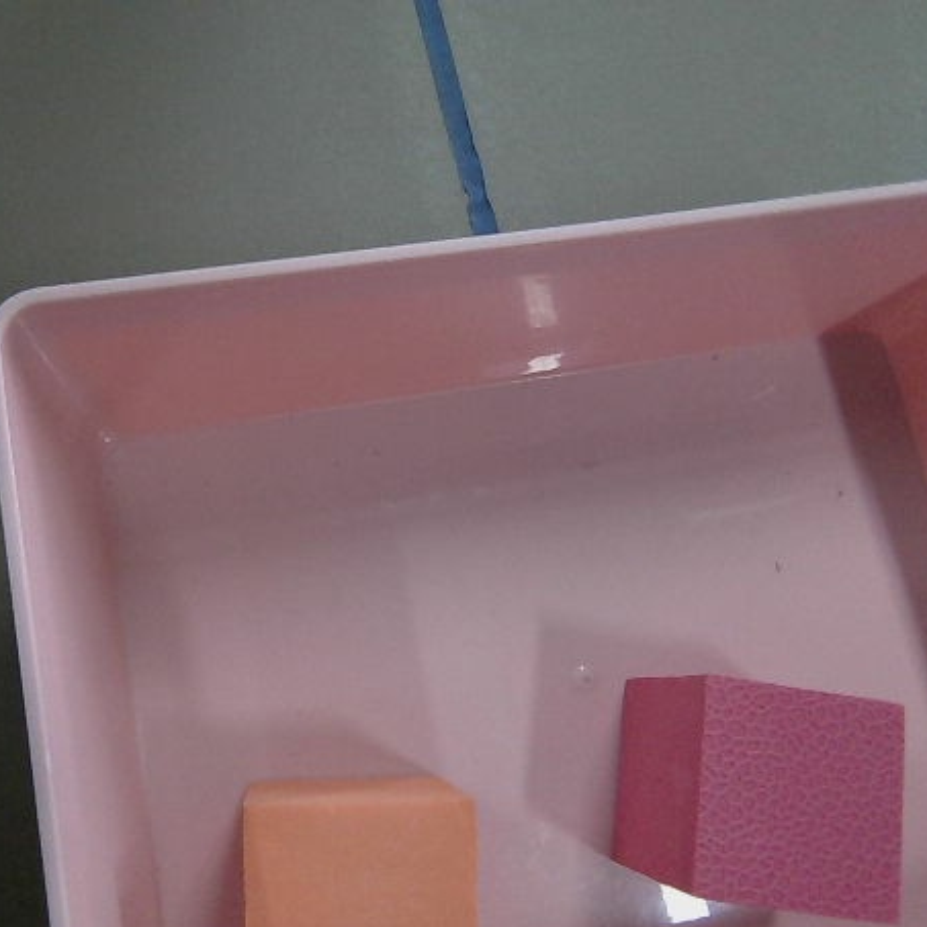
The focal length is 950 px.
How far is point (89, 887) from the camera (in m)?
0.228
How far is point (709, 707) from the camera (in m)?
0.273
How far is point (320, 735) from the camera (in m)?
0.320
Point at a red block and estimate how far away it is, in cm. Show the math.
Location: (758, 788)
Endpoints: (748, 903), (776, 686)
Span in the image = √((776 - 748)² + (903 - 686)²) = 219 px
Physical span ≈ 6.1 cm
Depth = focal length · physical span / span in the image = 950 · 6.1 / 219 = 26.5 cm
